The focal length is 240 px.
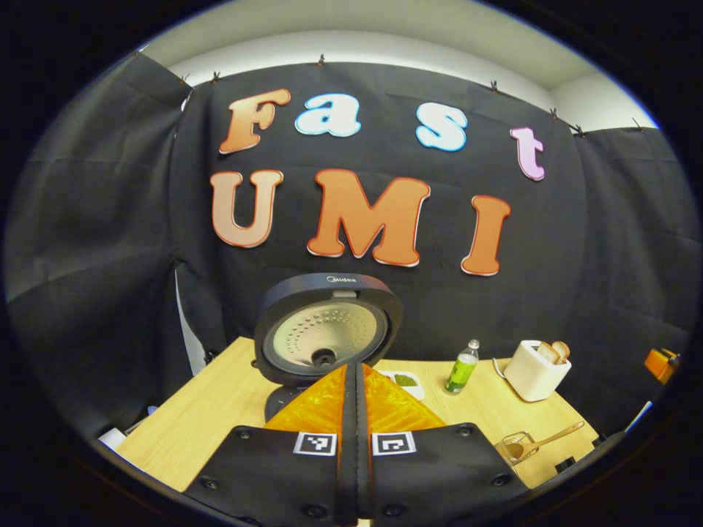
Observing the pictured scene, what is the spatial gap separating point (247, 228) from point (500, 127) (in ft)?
3.541

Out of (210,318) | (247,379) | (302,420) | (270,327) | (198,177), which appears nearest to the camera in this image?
(302,420)

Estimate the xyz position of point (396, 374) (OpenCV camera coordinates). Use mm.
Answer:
(144, 400, 659)

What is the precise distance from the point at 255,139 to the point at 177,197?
442 millimetres

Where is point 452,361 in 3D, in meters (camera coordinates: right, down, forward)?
(0.385, 0.424, 0.760)

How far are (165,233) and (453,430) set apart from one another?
43.16 inches

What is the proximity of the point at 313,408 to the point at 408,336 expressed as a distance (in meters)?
0.778

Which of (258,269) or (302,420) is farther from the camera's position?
(258,269)

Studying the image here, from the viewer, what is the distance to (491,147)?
2.142ft

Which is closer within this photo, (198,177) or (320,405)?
(320,405)

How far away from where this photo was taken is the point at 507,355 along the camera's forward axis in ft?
2.608

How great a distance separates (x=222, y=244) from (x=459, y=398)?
40.59 inches

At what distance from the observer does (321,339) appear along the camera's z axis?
352 mm

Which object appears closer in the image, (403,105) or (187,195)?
(403,105)

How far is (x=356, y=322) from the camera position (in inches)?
13.94

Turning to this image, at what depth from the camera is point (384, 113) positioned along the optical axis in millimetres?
658

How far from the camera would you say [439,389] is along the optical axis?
23.10 inches

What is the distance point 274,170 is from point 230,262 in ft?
1.430

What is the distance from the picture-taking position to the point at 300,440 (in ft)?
0.195

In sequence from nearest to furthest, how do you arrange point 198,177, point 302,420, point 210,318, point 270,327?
1. point 302,420
2. point 270,327
3. point 198,177
4. point 210,318

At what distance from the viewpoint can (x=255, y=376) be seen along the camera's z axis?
22.91 inches

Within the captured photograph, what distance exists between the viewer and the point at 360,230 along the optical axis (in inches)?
28.75

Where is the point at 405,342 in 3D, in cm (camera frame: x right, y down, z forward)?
(20.0, 33.4, 80.6)
